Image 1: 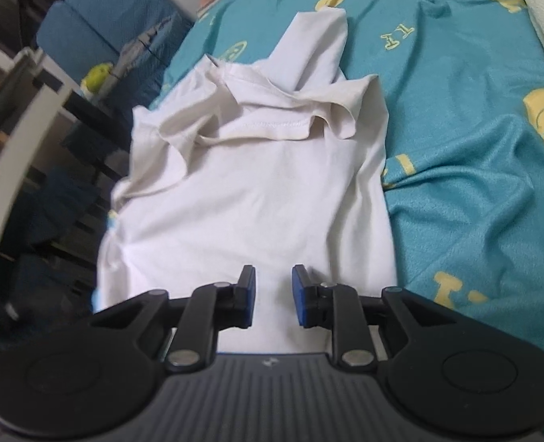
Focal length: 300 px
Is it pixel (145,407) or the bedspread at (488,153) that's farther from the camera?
the bedspread at (488,153)

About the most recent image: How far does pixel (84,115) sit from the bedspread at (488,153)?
0.967 meters

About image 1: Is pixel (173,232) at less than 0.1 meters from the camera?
no

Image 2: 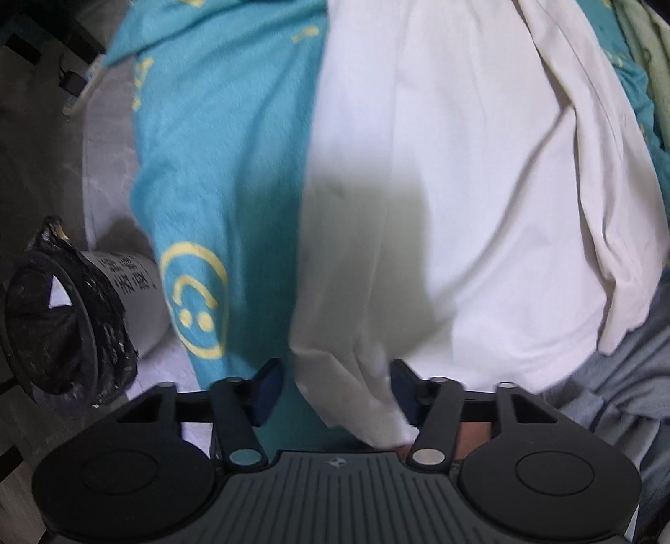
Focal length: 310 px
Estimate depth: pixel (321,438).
0.200 meters

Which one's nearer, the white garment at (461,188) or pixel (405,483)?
pixel (405,483)

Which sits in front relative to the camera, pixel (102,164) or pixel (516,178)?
pixel (516,178)

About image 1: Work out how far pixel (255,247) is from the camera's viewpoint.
0.200 meters

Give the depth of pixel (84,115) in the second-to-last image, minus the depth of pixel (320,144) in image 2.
0.570 meters

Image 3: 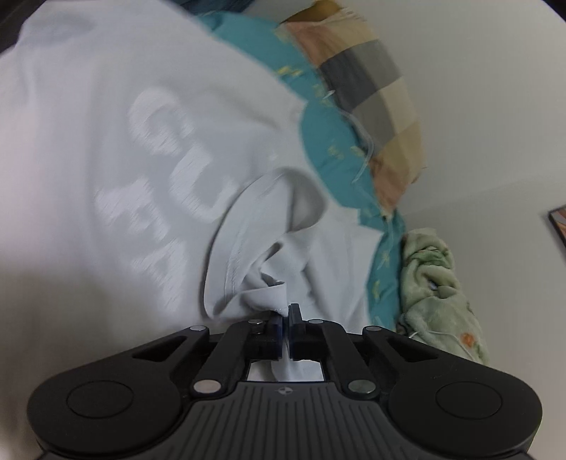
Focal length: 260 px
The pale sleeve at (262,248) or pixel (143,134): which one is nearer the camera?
pixel (143,134)

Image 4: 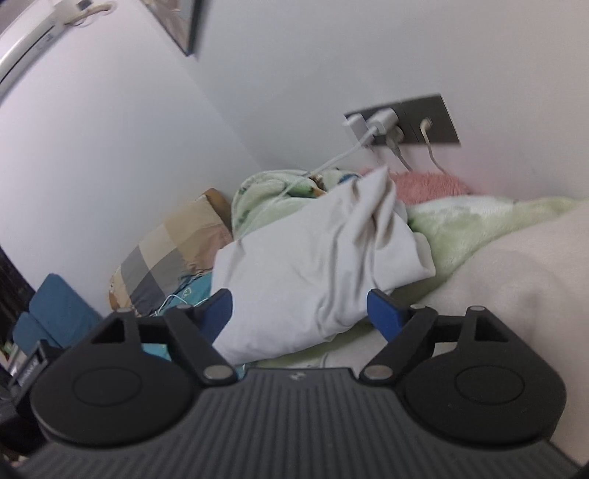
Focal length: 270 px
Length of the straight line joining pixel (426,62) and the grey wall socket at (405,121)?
0.122 meters

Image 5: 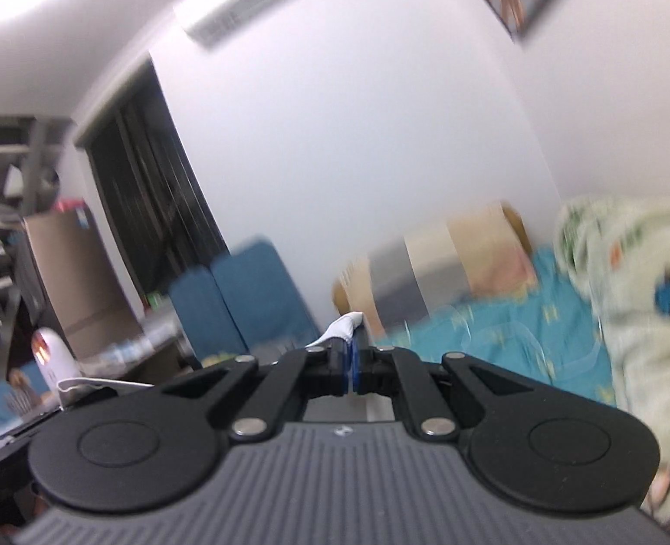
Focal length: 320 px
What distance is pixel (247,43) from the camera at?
1.318 meters

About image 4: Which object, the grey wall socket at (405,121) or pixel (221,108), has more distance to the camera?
pixel (221,108)

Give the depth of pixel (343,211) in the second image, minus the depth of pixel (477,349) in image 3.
-0.281 meters

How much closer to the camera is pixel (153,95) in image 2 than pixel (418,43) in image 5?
0.969 meters

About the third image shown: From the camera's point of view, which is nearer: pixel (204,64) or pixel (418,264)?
pixel (204,64)

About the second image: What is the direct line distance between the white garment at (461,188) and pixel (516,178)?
0.048 meters

